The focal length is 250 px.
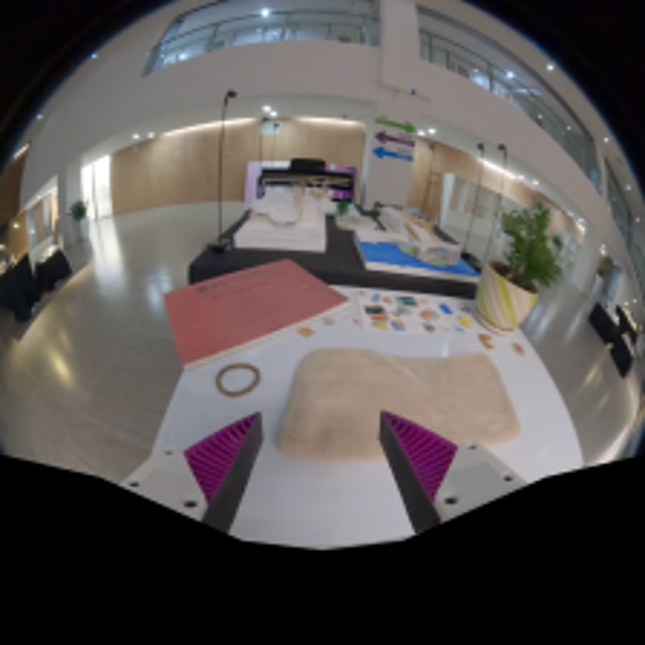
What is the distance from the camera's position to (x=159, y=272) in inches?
91.37

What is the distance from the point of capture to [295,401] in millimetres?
336

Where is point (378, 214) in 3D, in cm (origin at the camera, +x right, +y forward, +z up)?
(34.8, 145.0, 66.8)

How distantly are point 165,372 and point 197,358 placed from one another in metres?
1.230

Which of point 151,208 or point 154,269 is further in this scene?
point 151,208

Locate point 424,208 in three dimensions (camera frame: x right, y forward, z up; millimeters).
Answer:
(2373, 5119, 2630)

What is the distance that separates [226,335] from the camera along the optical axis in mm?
442

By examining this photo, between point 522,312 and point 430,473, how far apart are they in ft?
1.944

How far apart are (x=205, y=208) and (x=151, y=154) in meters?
2.445

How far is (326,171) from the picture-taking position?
3.191 metres

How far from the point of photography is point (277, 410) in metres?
0.341

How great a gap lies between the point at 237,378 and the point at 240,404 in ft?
0.166

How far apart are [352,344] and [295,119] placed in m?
5.593

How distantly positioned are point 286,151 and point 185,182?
243.4 centimetres

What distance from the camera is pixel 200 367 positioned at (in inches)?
15.13

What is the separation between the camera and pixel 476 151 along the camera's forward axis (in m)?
3.730

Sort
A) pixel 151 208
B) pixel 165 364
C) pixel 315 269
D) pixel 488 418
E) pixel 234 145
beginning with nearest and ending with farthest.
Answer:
pixel 488 418
pixel 315 269
pixel 165 364
pixel 234 145
pixel 151 208

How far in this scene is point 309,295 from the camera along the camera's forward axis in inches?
22.62

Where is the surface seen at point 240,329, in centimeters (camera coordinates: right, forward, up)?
(-15.6, 46.1, -1.5)

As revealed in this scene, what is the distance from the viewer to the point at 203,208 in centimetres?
456.1

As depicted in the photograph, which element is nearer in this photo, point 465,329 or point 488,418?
point 488,418

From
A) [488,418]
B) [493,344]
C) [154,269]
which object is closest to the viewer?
[488,418]

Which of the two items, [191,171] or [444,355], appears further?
[191,171]
